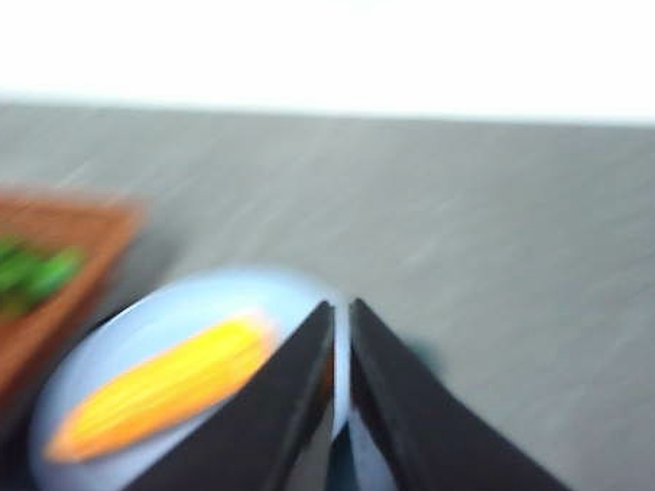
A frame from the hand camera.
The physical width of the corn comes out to 42 mm.
